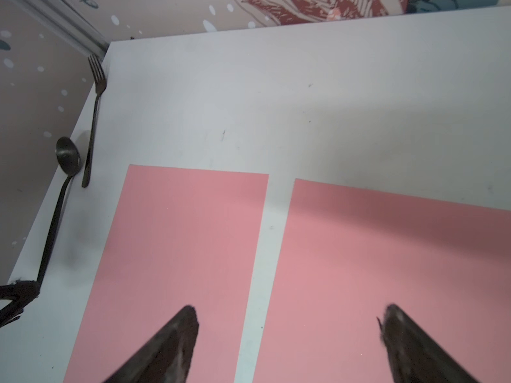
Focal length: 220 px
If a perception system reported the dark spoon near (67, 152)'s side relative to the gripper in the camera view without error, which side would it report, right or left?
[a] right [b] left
[b] left

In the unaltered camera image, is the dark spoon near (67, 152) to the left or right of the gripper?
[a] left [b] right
[a] left

